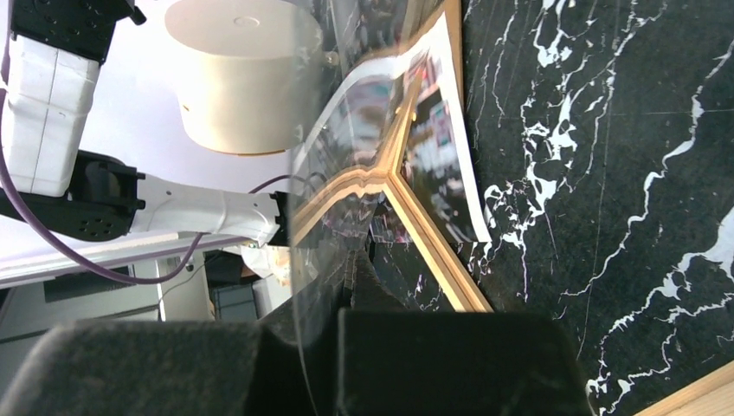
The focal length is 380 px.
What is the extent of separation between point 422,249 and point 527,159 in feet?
0.482

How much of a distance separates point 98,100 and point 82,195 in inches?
14.37

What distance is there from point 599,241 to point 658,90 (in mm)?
84

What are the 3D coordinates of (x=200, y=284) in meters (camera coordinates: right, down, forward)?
(-0.525, 0.228, 1.173)

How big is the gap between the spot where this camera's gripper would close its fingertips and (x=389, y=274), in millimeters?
398

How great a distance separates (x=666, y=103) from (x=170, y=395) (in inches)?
8.57

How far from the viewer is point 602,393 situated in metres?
0.227

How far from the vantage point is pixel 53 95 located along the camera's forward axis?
1.061 ft

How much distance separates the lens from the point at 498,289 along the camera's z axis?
306 millimetres

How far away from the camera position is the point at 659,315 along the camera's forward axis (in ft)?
0.618

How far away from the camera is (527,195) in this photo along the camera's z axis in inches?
10.26

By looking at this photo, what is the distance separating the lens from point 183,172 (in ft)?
2.716

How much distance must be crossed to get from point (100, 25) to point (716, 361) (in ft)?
1.443

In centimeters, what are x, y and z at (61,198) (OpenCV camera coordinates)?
(-33.1, -1.4, 40.0)

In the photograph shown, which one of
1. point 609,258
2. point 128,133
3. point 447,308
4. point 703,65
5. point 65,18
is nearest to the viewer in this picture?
point 703,65

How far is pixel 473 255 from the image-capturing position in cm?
33.5

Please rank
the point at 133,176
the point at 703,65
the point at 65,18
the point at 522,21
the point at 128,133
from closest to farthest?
the point at 703,65 → the point at 522,21 → the point at 65,18 → the point at 133,176 → the point at 128,133

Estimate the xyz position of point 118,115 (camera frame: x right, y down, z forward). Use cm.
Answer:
(-47.4, -18.3, 70.6)

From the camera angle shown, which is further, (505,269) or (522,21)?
(505,269)

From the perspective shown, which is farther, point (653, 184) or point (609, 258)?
point (609, 258)

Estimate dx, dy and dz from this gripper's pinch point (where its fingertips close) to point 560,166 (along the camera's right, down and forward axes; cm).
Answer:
(12.7, -4.5, 8.2)

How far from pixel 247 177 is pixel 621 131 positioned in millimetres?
822

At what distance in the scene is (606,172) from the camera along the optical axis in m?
0.203

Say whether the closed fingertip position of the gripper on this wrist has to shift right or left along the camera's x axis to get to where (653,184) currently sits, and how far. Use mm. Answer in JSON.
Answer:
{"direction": "right", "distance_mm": 148}

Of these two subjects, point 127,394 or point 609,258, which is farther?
point 609,258

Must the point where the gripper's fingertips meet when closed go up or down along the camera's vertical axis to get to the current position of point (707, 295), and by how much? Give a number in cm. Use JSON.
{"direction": "down", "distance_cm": 2.0}

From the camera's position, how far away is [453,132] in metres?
0.322
